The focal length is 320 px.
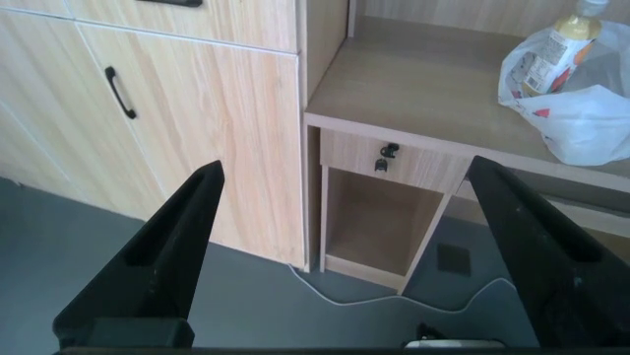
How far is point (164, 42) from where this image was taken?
0.534m

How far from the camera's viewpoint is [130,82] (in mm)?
618

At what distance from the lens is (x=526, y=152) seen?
50.5 cm

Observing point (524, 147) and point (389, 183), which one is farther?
point (389, 183)

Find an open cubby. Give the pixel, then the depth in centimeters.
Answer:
(379, 222), 101.3 centimeters

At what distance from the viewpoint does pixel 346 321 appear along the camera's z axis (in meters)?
0.939

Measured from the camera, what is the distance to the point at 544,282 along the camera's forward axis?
86 mm

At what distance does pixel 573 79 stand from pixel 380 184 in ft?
1.942

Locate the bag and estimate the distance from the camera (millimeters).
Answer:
[581,108], 457 millimeters

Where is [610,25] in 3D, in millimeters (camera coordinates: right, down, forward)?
(534, -285, 572)

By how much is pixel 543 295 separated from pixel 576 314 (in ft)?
0.036

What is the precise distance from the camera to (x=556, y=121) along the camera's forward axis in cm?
48.0

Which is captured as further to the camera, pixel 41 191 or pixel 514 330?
pixel 41 191

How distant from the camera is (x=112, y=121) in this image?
0.723 metres

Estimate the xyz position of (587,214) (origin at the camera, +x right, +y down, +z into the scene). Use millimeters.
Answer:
(477, 52, 554)

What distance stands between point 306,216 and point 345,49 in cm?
38.9

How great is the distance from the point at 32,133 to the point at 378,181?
1.020 metres

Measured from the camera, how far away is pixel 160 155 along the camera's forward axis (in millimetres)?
759

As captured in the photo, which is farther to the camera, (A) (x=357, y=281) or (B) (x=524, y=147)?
(A) (x=357, y=281)
